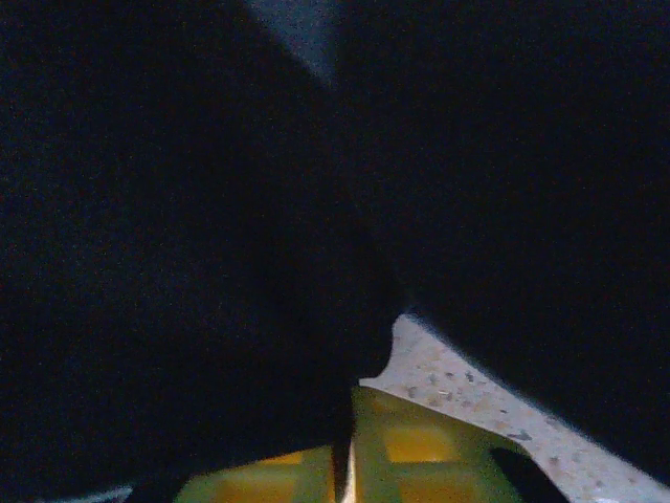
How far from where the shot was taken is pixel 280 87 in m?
0.119

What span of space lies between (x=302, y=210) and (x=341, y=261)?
0.060 feet

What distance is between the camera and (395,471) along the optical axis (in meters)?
0.058

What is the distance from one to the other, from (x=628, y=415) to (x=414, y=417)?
56mm

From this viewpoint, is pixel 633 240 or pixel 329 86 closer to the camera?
pixel 633 240

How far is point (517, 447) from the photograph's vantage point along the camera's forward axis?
6.4 cm

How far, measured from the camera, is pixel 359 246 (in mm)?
110

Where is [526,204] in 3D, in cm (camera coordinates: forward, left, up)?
(10.2, -4.7, 1.3)

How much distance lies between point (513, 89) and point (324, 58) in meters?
0.052

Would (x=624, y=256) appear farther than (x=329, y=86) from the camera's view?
No

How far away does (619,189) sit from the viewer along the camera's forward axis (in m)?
0.098

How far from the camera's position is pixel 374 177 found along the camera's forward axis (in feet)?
0.366

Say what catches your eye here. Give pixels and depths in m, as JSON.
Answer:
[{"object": "t-shirt", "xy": [190, 210], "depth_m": 0.114}]

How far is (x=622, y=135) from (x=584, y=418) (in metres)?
0.068

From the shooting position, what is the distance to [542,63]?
0.340 feet

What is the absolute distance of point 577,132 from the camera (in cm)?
10.1

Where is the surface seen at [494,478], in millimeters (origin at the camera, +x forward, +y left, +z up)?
(56, -22, -31)
